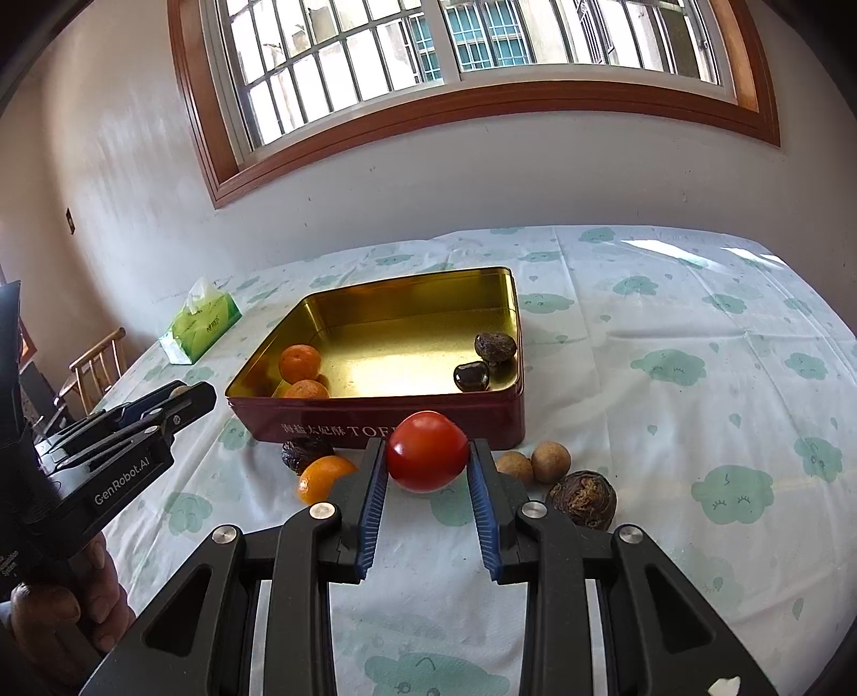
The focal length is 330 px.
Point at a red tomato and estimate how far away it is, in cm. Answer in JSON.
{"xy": [427, 450], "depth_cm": 10.7}
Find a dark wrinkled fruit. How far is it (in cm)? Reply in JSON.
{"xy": [584, 496], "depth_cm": 13.8}
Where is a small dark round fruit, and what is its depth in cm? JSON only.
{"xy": [495, 346], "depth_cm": 25.3}
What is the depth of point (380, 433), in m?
0.21
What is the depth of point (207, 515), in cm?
20.1
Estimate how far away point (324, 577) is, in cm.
6.2
